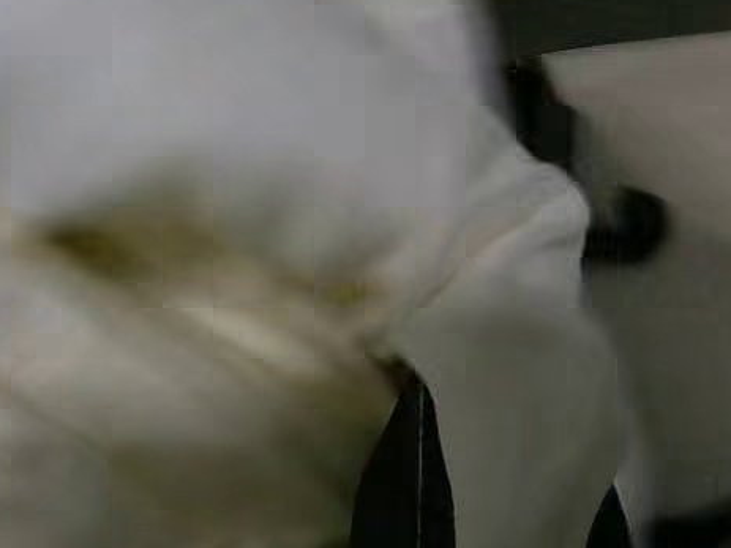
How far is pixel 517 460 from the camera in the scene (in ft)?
0.23

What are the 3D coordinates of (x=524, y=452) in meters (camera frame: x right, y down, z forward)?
(0.018, 0.020, 0.071)

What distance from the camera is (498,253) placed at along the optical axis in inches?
3.51

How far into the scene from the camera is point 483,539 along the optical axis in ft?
0.22

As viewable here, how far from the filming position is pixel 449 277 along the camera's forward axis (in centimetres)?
8.9

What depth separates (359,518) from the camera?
7.0cm

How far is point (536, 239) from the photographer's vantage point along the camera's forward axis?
0.09 metres

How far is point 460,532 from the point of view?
70 mm

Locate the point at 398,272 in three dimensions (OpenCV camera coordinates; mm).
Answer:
(5, 0, 89)

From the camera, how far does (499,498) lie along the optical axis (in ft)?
0.23

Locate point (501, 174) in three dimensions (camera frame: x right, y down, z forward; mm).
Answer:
(20, -14, 93)

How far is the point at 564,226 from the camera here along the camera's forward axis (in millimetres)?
94
